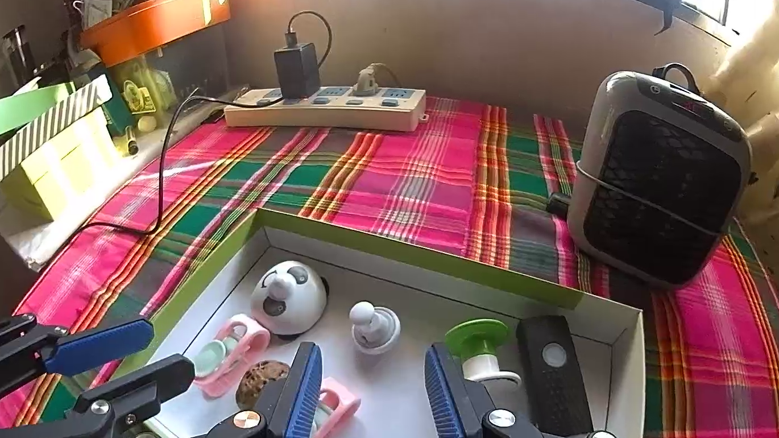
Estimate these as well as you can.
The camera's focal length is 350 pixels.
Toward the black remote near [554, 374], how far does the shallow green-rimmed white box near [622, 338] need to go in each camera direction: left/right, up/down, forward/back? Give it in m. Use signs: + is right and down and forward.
-0.054, 0.010, -0.014
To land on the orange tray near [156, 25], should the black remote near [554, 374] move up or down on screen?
up
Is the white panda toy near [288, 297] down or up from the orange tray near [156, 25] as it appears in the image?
down
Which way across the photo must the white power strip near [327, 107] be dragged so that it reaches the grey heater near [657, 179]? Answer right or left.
right
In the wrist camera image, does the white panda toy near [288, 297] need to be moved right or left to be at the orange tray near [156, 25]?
left
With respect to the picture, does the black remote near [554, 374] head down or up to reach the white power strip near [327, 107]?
up
